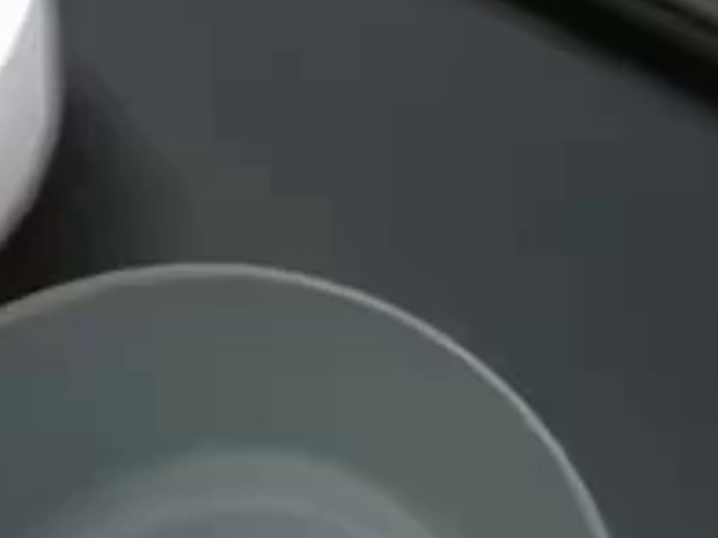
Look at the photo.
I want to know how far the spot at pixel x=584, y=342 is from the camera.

28 centimetres.

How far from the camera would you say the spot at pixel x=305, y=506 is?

26 centimetres.

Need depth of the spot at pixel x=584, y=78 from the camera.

32 centimetres.

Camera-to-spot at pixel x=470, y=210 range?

30 centimetres.

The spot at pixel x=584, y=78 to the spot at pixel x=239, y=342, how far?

13 centimetres.

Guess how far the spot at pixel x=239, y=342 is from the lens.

25 centimetres.

